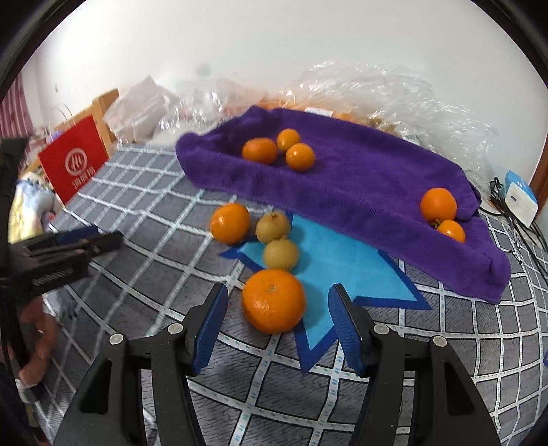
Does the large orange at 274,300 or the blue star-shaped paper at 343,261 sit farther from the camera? The blue star-shaped paper
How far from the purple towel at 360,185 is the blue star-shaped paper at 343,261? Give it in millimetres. 107 mm
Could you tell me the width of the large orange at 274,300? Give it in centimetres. 3.7 cm
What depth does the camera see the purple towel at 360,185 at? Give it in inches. 8.8 in
